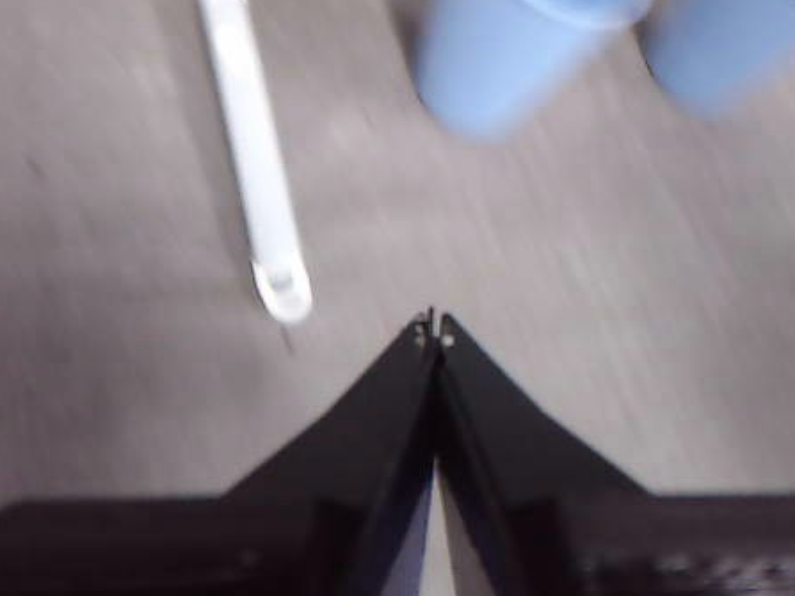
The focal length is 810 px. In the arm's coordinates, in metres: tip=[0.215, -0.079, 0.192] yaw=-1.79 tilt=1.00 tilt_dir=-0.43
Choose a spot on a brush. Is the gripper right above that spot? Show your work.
Brush: at (233, 45)
Spot straight below the gripper: (263, 555)
Gap right in the picture ≈ -0.042 m
Gap up in the picture ≈ 0.205 m
Picture right, in the arm's axes = (cos(yaw), sin(yaw)) = (cos(-1.79), sin(-1.79)) = (-0.217, -0.976)
Picture up, in the arm's axes = (-sin(yaw), cos(yaw)) = (0.976, -0.217)
Move = gap right * picture right + gap up * picture up = -0.042 * (-0.217, -0.976) + 0.205 * (0.976, -0.217) = (0.209, -0.003) m
Goal = tip + move = (0.215, -0.079) + (0.209, -0.003) = (0.424, -0.082) m
Distance to move = sqrt(0.209^2 + (-0.003)^2) = 0.209 m
Lined up (within 0.02 m)? 0.209 >= 0.02, so no
